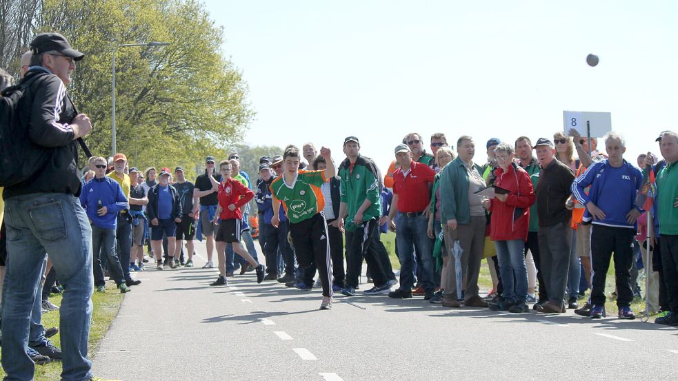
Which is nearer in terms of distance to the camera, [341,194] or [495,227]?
[495,227]

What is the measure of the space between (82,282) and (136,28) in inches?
1555

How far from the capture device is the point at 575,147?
12.6 m

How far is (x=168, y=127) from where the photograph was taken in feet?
157

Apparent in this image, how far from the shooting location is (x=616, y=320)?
35.4 feet

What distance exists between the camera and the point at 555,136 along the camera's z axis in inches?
521

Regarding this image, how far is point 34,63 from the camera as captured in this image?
19.5ft

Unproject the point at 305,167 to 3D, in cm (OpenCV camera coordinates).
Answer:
(-60, -42, 1698)

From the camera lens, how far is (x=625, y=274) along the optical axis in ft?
36.7

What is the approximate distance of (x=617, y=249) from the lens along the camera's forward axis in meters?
11.2

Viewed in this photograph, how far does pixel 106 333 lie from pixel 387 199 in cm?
903

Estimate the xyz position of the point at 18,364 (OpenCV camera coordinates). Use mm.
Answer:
(-1949, 1059, 5828)

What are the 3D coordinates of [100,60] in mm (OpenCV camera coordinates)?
(-10372, -5666, 41594)

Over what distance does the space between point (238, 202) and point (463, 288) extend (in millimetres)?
5193

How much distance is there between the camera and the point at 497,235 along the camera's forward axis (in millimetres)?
12234

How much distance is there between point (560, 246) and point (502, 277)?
87 centimetres

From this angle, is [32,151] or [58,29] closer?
[32,151]

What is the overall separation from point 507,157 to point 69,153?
733 cm

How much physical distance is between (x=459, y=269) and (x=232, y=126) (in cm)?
3733

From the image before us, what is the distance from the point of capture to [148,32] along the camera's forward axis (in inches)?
1737

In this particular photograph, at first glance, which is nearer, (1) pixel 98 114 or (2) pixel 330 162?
(2) pixel 330 162

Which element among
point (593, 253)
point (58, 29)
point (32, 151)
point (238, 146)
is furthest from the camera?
point (238, 146)

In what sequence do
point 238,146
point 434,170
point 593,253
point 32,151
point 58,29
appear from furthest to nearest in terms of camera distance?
point 238,146, point 58,29, point 434,170, point 593,253, point 32,151
